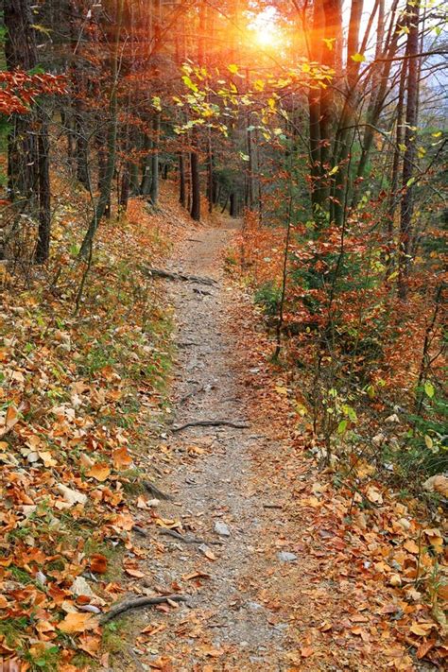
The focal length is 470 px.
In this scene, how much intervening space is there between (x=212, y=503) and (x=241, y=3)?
800 inches

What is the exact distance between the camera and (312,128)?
10547mm

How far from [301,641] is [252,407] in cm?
425

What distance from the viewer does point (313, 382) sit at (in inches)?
310

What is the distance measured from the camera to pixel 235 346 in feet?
33.6

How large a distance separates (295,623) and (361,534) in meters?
1.45

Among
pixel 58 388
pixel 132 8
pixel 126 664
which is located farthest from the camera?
pixel 132 8

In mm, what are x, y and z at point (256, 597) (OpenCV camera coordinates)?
(280, 2245, 4066)

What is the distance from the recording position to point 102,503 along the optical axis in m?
4.58

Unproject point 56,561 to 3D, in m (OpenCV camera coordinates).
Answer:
(-1.26, 1.70, 3.57)

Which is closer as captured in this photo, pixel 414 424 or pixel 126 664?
pixel 126 664

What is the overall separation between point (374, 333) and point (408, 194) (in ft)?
11.3

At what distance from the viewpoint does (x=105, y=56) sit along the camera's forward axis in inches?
635

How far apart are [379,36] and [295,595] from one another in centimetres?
1771

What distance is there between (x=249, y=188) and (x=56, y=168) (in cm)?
2093

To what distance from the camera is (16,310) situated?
6.63 meters

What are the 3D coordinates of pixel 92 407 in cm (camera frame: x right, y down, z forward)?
(-165, 90, 593)

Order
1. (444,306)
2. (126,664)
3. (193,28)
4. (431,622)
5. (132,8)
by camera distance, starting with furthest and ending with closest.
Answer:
1. (193,28)
2. (132,8)
3. (444,306)
4. (431,622)
5. (126,664)

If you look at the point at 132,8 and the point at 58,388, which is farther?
the point at 132,8

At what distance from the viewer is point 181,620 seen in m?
3.69

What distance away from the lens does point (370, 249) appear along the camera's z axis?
7711 mm

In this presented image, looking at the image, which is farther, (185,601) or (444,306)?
(444,306)

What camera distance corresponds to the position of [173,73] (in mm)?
21906
